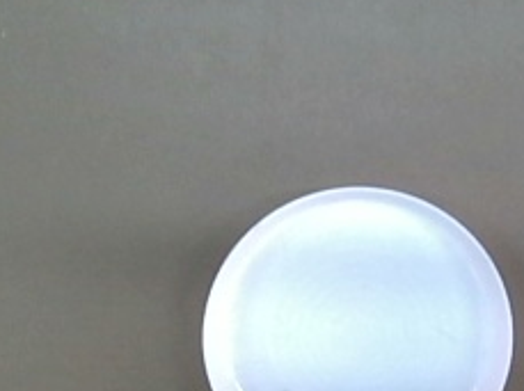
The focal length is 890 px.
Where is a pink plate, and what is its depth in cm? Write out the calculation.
Location: (360, 337)
Edges: (202, 338), (513, 338)
Span in pixels = 513 - 202 = 311 px
True span ≈ 18.6 cm
Depth = focal length * true span / span in pixels = 890 * 18.6 / 311 = 53.2 cm
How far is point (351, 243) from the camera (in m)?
0.534
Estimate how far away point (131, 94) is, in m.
0.518
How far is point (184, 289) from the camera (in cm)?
54.1
